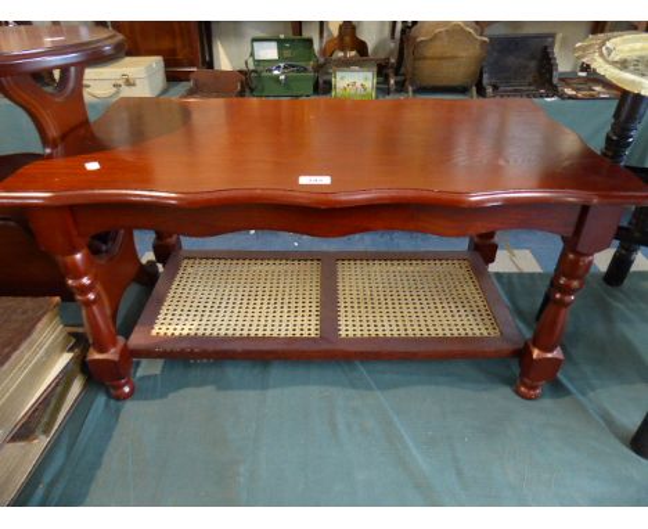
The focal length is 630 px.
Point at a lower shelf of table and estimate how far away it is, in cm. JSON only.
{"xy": [326, 306], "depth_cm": 115.4}
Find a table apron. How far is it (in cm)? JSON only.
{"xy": [328, 220], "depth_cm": 89.5}
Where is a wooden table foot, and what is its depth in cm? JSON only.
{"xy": [114, 370], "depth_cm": 104.5}
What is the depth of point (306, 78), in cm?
151.3
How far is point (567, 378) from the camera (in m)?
1.117
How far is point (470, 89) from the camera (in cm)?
156.1
